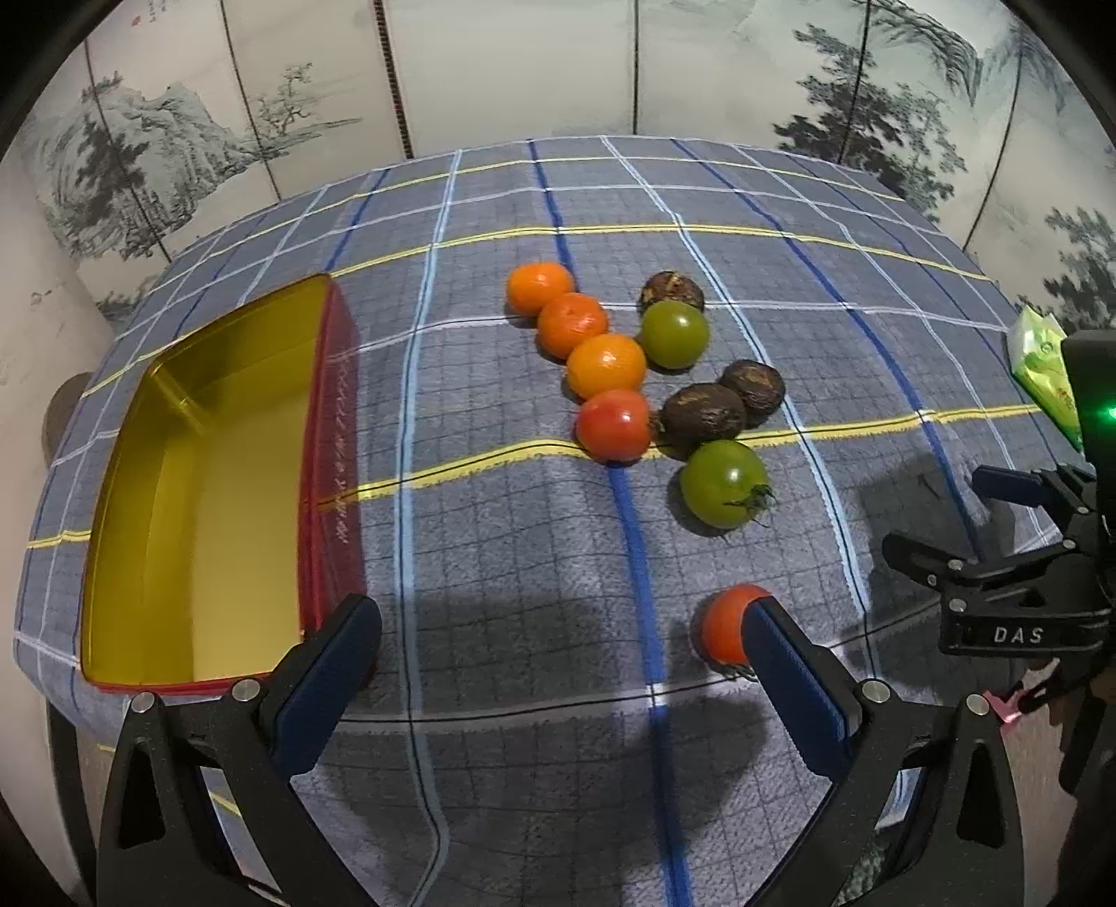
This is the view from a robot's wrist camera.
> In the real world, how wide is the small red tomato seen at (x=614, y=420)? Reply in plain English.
Around 3.2 centimetres, I'd say.
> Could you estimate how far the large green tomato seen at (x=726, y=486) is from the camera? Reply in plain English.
It's roughly 15.2 centimetres from the lens.
